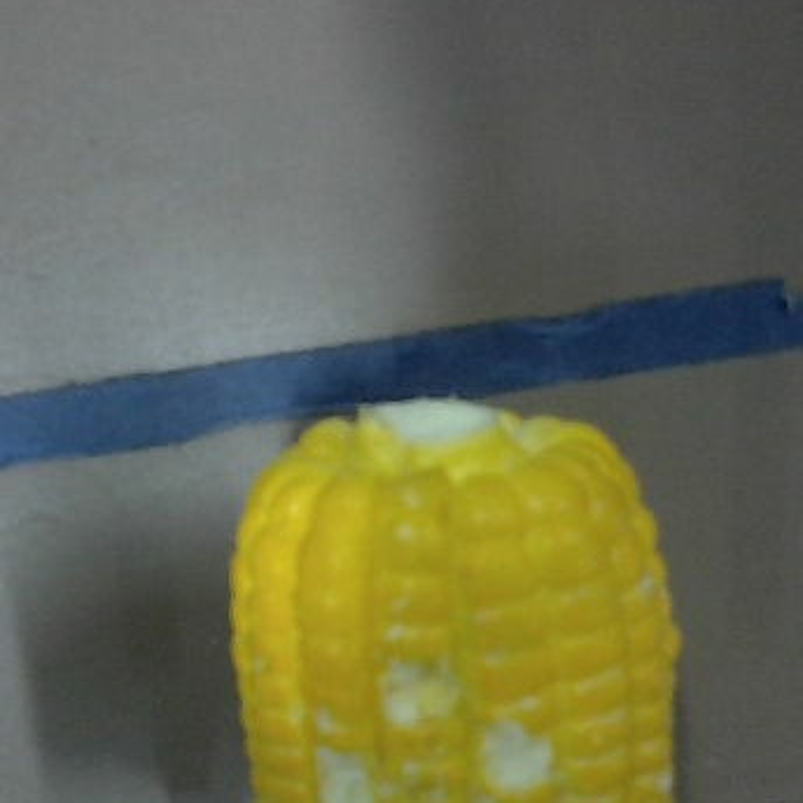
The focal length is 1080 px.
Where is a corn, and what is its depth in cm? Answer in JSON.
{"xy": [458, 638], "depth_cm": 10.5}
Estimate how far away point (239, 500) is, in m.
0.151
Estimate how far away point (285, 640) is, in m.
0.112
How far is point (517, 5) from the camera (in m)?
0.137
